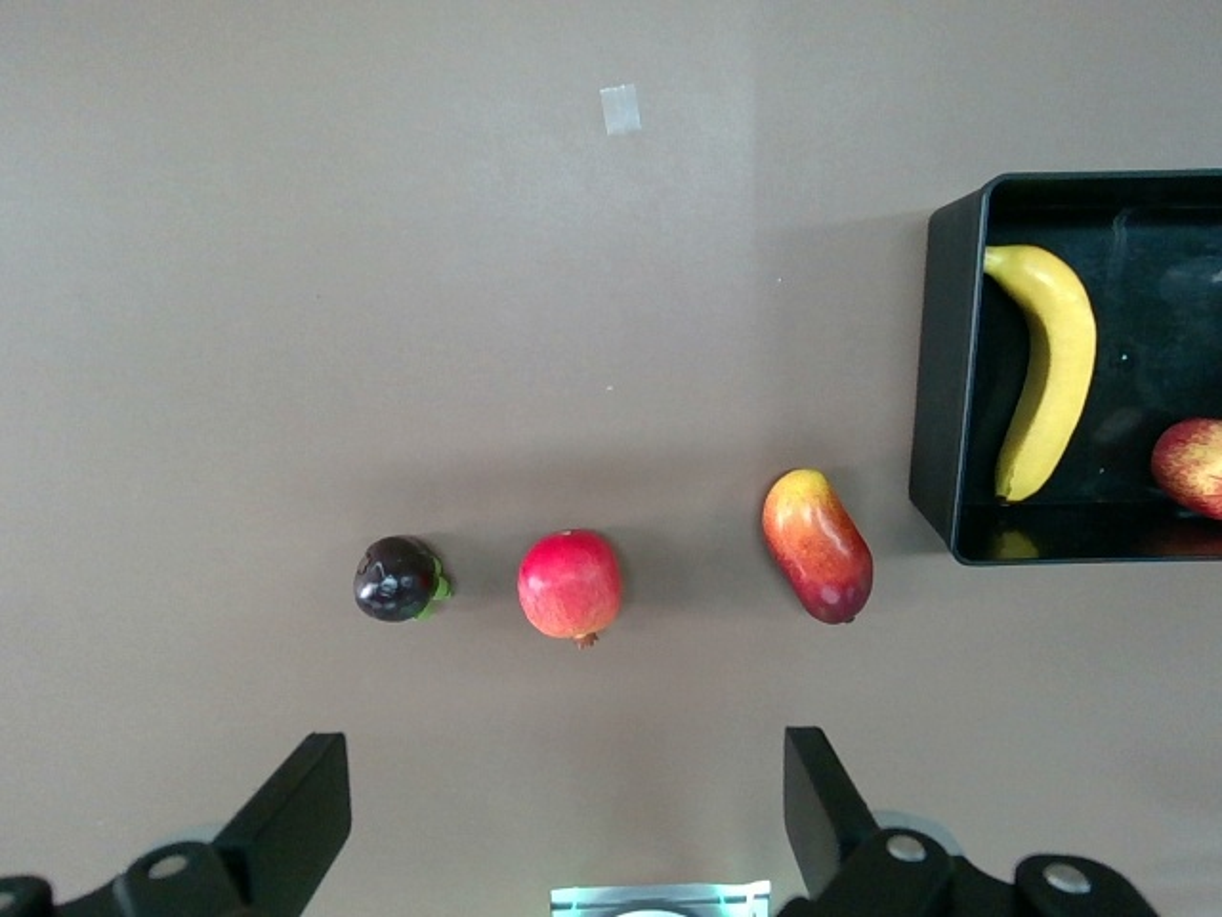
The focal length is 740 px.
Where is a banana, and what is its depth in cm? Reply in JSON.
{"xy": [1045, 369], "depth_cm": 51.4}
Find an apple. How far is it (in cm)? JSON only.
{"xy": [1194, 465], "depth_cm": 51.8}
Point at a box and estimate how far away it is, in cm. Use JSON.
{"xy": [934, 383], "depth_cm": 50.9}
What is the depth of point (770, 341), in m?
0.54
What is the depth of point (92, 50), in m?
0.49
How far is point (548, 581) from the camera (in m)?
0.52
